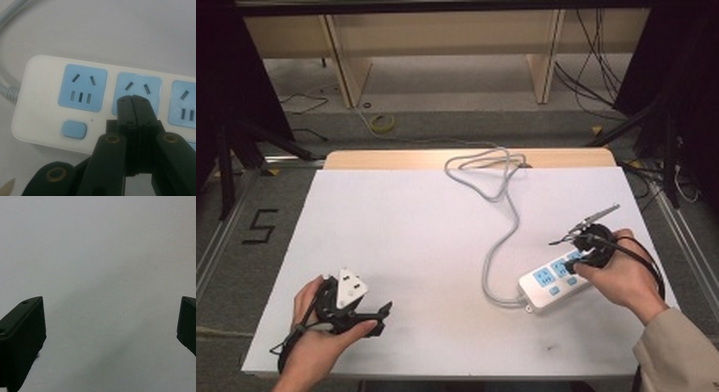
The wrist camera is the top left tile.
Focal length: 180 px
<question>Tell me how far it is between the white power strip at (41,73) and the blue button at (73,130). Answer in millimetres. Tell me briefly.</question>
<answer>Straight line: 52mm.</answer>
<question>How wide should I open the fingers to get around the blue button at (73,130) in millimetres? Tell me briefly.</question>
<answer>Somewhere near 12mm.</answer>
